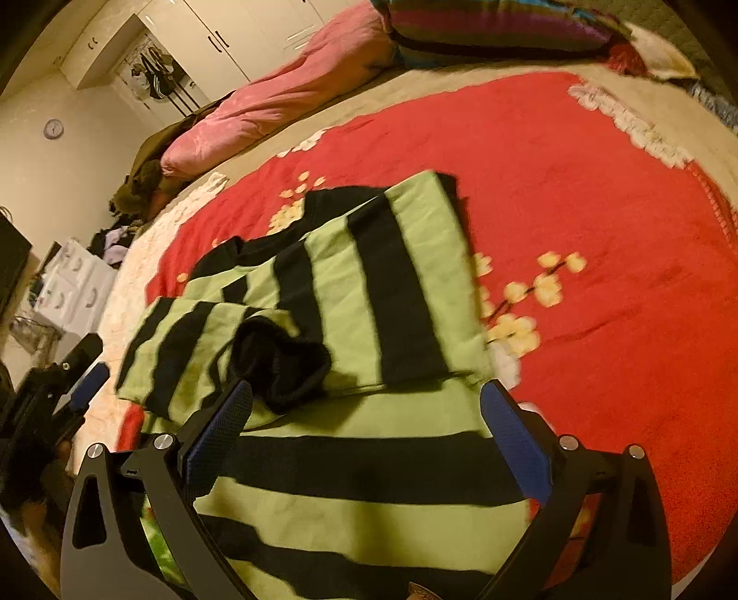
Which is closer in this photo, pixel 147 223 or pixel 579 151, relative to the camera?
pixel 579 151

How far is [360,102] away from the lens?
51.3 cm

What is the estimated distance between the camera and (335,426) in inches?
6.68

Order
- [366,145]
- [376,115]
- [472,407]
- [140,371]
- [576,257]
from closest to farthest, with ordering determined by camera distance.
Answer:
[472,407] < [576,257] < [140,371] < [366,145] < [376,115]

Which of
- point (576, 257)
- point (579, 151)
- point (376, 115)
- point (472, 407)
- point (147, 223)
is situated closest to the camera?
point (472, 407)

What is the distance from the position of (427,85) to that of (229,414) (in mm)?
628

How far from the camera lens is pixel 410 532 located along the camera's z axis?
0.117 metres

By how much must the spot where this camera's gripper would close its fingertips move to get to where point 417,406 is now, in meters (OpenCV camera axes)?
(0.029, 0.024, 0.026)

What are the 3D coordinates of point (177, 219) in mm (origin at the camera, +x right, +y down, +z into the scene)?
(-518, -227, 625)

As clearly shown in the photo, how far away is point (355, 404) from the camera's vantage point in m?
0.173

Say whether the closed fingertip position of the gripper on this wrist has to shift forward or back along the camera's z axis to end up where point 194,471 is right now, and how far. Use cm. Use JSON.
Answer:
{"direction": "back", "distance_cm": 7.1}

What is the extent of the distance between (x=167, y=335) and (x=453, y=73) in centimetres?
69.3

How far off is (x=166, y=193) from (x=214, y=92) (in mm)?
1756

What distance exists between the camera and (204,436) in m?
0.069

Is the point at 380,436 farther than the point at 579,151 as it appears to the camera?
No

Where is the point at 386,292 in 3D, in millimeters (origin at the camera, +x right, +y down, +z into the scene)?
(14, -8, 208)

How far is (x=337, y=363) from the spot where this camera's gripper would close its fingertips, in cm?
7.0

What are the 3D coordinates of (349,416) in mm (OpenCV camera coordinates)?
(-11, 72, 171)

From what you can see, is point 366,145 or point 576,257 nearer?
point 576,257

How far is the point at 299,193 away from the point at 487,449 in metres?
0.363

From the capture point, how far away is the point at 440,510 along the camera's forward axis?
0.118m

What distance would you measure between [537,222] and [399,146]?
0.208 m

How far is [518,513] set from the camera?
0.318 ft

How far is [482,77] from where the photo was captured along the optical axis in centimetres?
38.4

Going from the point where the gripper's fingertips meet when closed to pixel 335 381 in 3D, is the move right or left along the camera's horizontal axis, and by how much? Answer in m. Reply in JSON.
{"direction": "left", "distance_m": 0.022}

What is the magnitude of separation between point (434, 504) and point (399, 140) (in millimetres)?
381

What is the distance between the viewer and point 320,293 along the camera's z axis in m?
0.235
